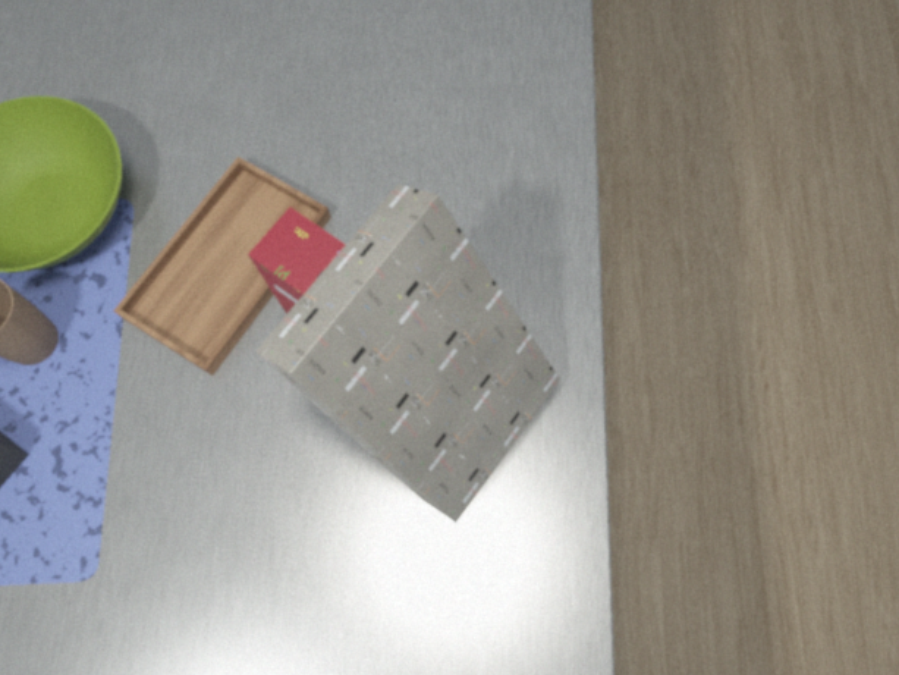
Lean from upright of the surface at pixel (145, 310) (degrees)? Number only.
90
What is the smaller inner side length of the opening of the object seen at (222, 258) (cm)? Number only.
9.2
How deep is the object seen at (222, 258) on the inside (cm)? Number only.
1.4
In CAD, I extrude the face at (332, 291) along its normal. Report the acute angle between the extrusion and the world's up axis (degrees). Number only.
32
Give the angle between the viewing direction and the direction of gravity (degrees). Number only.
19
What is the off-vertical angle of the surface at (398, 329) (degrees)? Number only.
32
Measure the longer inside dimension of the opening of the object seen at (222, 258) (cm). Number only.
16.9
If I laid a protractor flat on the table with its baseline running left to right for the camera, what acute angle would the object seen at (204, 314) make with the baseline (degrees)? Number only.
58
